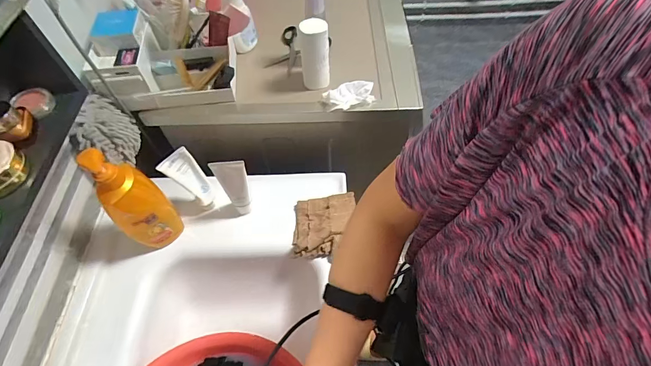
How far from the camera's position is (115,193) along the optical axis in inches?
20.99

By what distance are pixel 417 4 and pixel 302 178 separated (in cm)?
144.6

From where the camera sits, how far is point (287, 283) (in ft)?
2.36

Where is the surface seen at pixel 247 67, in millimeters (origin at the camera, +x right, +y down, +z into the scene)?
(-168, -250, 752)

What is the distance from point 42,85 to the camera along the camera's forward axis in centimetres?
49.3

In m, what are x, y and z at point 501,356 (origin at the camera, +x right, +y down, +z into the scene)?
(0.148, 0.146, 0.293)

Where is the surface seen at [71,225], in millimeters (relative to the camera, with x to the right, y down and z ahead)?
(-458, 78, 629)

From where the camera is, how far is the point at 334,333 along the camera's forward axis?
1.227ft

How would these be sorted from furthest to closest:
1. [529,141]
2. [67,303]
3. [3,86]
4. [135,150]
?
1. [135,150]
2. [67,303]
3. [3,86]
4. [529,141]

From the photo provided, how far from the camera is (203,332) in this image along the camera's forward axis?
2.332ft

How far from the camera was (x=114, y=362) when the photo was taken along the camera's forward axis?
0.64 metres

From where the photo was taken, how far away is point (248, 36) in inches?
29.88

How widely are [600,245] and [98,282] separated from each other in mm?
742

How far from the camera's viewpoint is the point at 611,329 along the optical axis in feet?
0.64

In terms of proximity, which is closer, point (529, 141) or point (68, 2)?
point (529, 141)

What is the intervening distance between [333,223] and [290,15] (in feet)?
2.28

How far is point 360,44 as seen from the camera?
1.21 metres

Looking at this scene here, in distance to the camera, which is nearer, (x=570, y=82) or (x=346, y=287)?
(x=570, y=82)

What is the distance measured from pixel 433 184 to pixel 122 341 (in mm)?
653

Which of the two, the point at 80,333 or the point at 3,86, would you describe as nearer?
the point at 3,86

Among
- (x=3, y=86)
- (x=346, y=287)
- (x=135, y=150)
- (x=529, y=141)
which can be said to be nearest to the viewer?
(x=529, y=141)

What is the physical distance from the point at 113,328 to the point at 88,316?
4.8 cm

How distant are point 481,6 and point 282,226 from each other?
177.1 cm
